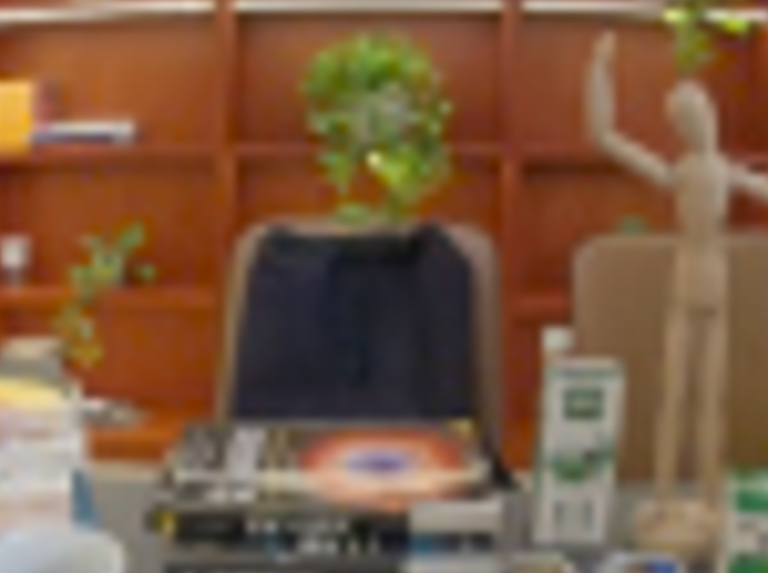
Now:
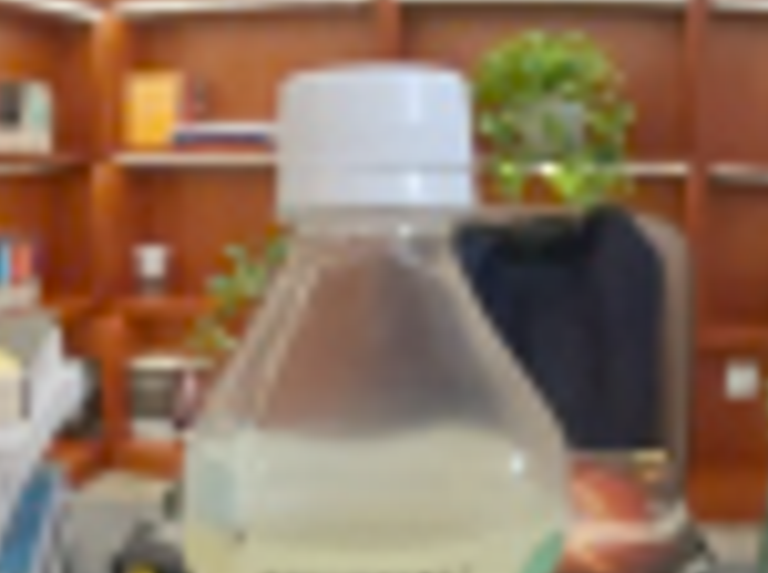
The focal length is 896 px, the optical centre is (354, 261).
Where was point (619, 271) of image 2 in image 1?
[439, 279]
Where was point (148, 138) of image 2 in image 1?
[7, 139]
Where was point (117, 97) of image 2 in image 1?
out of view
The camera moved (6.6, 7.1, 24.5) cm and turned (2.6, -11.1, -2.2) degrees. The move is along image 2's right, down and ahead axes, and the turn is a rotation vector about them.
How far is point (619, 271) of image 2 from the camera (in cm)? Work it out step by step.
Match in image 1: (439, 279)
Lens distortion: too large to triangulate
Depth by eye: about 86.5 cm
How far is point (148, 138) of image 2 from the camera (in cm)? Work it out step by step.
Match in image 1: (7, 139)
Lens distortion: too large to triangulate
Depth by eye: about 250.2 cm
